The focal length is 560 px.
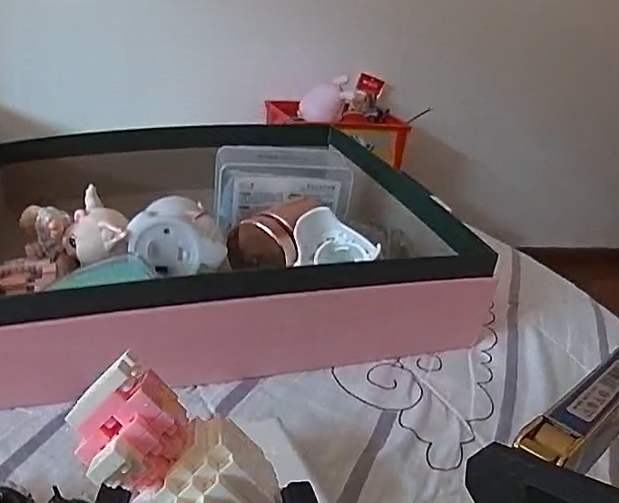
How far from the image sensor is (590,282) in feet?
6.987

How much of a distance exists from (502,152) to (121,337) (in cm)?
183.5

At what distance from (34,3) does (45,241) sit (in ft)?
3.767

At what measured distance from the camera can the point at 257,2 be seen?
1355 mm

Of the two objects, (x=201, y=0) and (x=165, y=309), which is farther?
(x=201, y=0)

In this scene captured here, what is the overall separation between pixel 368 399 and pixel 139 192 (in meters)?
0.271

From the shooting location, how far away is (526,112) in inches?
71.26

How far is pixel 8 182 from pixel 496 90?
1.665m

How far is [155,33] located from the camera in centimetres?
129.7

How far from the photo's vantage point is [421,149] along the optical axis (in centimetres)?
173.3

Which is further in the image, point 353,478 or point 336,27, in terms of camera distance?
point 336,27

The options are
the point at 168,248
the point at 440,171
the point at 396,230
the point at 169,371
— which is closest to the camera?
the point at 169,371

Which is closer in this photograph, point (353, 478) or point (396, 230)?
point (353, 478)

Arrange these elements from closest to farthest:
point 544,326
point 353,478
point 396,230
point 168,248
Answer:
point 353,478 → point 168,248 → point 544,326 → point 396,230

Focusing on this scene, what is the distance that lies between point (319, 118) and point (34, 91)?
713 millimetres

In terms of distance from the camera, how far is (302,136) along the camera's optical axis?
0.480 meters

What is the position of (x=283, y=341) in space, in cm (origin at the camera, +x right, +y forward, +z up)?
(-1.2, 26.6, -4.3)

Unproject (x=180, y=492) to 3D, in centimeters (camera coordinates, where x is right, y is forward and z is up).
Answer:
(-2.3, 9.2, -4.3)

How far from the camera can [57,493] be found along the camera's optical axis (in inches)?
6.89

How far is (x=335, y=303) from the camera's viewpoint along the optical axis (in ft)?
0.875

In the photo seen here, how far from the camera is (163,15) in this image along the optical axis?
128.7cm

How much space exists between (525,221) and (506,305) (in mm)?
1829

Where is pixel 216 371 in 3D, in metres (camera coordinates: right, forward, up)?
(-0.044, 0.260, -0.057)
